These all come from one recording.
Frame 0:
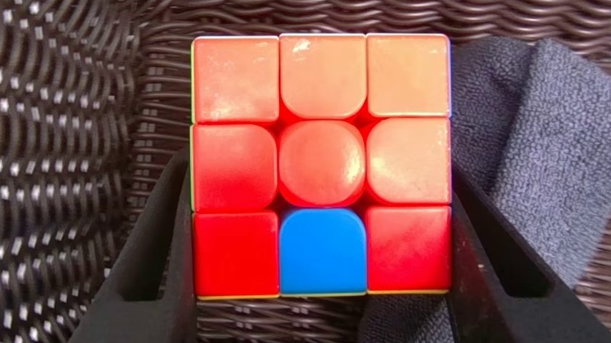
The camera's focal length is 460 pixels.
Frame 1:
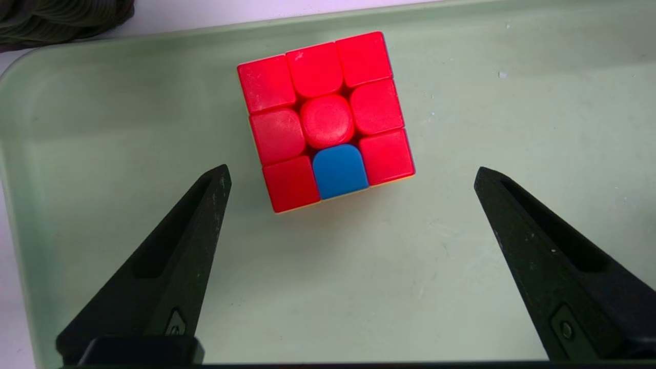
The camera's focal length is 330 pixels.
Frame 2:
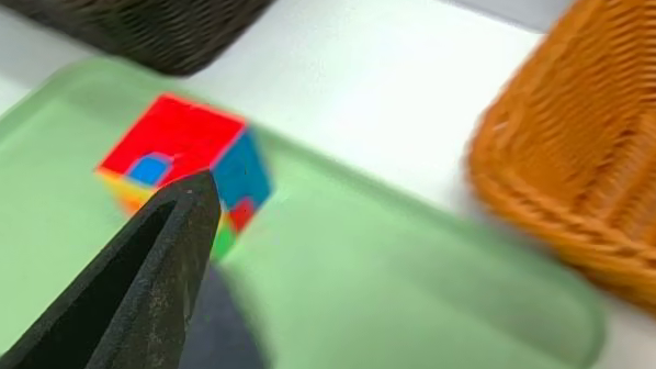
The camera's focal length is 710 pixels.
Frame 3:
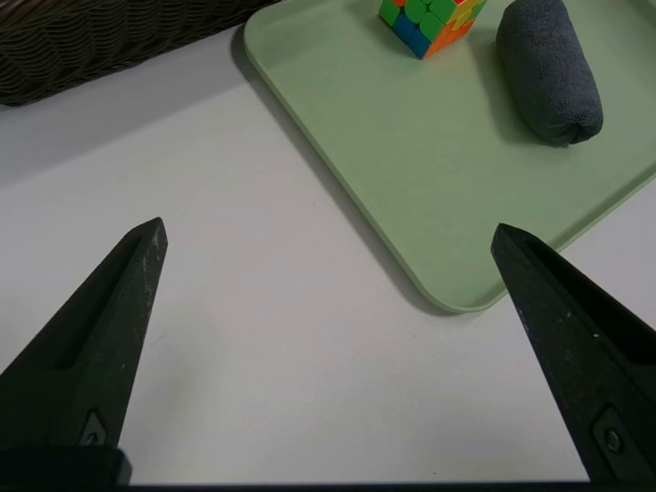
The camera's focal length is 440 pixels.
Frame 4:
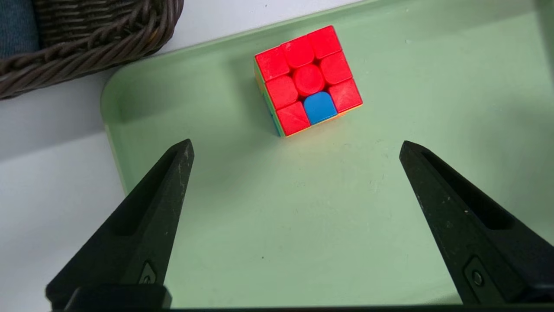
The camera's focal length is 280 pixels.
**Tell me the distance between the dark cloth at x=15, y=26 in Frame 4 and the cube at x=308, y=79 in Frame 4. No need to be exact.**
20 centimeters

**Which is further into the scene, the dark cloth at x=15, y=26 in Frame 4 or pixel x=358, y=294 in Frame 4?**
pixel x=358, y=294 in Frame 4

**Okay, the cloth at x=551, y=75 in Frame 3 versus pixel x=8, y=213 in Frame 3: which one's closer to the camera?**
pixel x=8, y=213 in Frame 3

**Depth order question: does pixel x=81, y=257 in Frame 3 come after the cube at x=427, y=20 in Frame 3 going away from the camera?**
no

